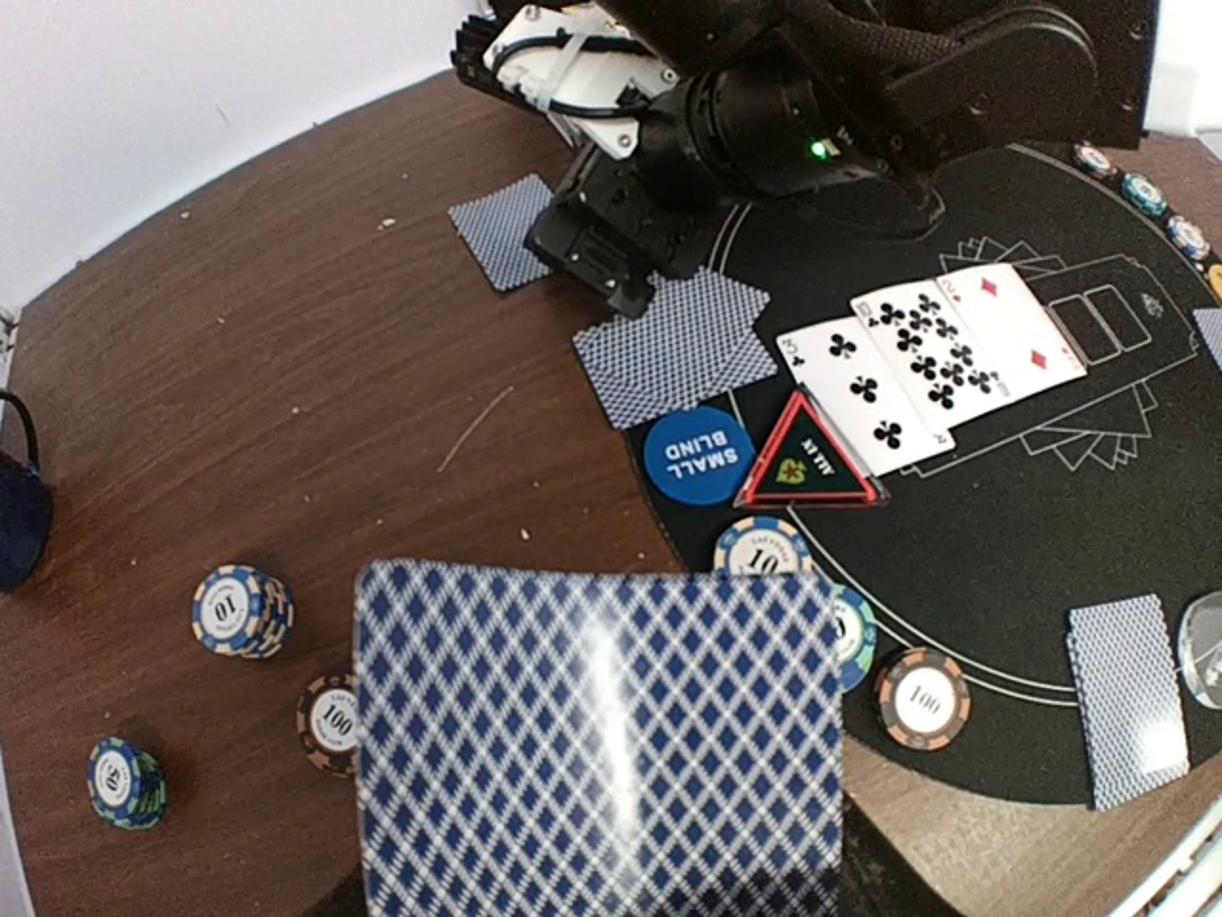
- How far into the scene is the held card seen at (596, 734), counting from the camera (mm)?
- It's 70mm away.
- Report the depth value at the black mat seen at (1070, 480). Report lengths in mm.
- Estimated at 270mm.
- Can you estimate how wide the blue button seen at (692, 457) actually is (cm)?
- Around 4.7cm, I'd say.
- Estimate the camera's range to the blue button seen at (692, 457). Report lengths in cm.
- Depth: 28.5cm.
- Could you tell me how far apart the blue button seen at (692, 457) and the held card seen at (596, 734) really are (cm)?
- My estimate is 22.1cm.
